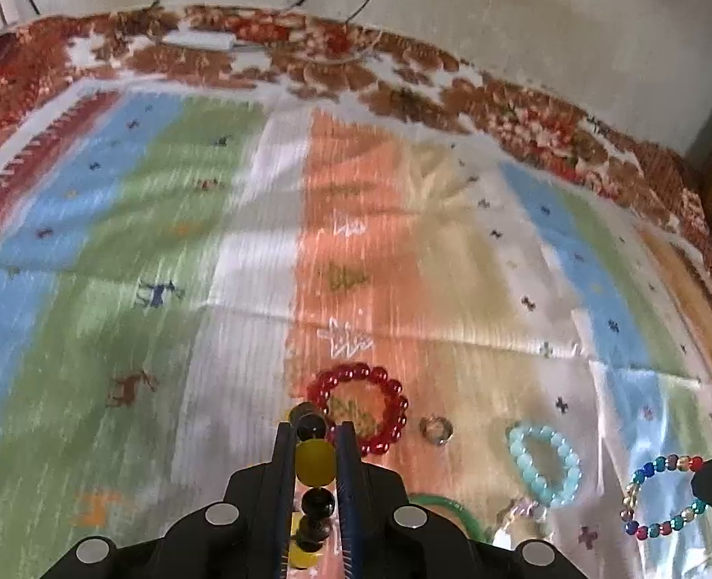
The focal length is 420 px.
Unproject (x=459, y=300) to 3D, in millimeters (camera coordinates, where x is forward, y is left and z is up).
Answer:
(378, -96, -9)

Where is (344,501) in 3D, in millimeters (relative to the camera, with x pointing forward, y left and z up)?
(81, 2, -45)

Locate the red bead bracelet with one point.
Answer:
(379, 378)

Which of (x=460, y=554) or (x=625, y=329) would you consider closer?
(x=460, y=554)

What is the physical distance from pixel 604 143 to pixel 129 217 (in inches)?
42.34

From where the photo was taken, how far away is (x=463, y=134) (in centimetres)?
70.2

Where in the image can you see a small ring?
(437,429)

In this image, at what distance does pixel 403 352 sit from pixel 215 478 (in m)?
0.170

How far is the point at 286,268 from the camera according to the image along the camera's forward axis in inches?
13.63

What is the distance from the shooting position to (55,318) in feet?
0.804

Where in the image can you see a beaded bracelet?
(359, 408)

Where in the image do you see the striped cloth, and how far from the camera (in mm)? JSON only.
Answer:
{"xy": [49, 323], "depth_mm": 241}

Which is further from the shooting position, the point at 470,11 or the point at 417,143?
the point at 470,11

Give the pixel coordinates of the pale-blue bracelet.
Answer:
[545,465]

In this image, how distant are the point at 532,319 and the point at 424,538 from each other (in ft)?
1.183

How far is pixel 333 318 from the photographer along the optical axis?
0.324m

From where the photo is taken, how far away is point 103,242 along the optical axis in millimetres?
307

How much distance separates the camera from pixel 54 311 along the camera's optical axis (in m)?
0.249

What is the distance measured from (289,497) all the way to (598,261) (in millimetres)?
601

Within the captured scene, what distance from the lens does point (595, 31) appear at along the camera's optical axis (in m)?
0.808

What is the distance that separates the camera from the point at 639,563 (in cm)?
22.8

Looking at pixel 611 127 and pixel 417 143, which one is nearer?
pixel 417 143

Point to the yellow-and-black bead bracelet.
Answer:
[312, 462]
